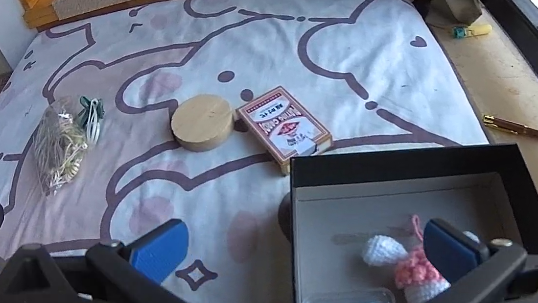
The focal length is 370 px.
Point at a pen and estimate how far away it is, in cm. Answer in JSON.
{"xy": [501, 124], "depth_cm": 42.7}
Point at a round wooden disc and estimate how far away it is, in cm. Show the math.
Pixel: (201, 122)
Endpoints: (175, 137), (230, 109)
Size in the image = sqrt((230 - 175)^2 + (137 - 109)^2) = 62 px
True size ≈ 6.4 cm
Distance from the camera = focal length * true size / size in the image = 370 * 6.4 / 62 = 38.2 cm
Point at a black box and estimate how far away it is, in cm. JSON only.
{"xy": [345, 199], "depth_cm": 31.5}
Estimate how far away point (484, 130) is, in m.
0.431
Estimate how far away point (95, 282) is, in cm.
7.4
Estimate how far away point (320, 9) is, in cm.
51.6
